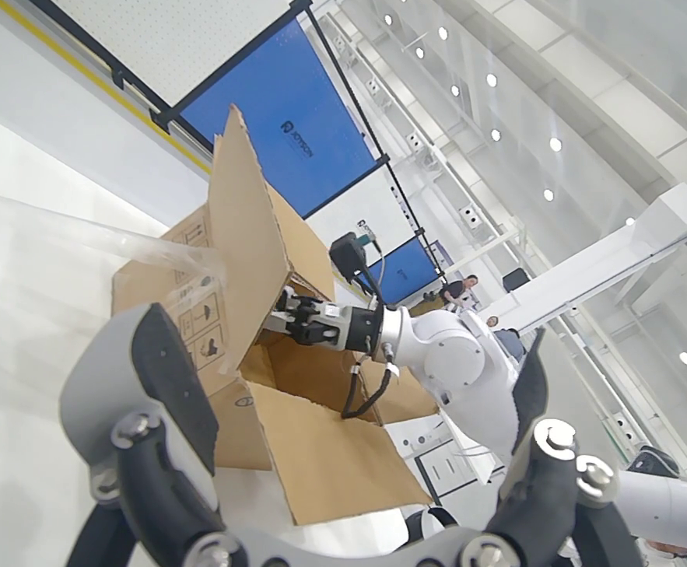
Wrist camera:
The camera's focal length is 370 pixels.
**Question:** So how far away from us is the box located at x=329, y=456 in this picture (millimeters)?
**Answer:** 317 millimeters

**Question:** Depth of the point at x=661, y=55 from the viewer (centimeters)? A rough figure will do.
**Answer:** 450 centimeters

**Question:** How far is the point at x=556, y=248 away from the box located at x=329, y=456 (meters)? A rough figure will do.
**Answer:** 7.35 meters

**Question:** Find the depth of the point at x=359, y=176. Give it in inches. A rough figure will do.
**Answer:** 137 inches

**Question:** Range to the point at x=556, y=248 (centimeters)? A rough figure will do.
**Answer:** 655 centimeters

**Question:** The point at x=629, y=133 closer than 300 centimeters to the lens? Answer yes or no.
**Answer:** no

